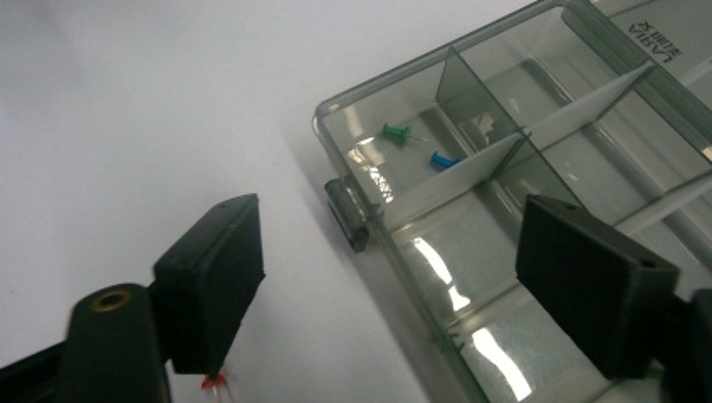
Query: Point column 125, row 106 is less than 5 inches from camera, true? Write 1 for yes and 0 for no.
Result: 0
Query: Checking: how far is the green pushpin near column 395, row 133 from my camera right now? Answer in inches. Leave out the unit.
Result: 7
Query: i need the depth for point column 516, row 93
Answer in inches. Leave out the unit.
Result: 7
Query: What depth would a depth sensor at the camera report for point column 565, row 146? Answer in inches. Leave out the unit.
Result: 7
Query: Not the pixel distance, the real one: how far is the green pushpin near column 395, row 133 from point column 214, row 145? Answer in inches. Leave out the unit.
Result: 4
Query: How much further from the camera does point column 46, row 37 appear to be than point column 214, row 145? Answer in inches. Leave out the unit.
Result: 1
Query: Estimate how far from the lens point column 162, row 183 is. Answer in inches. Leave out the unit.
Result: 7
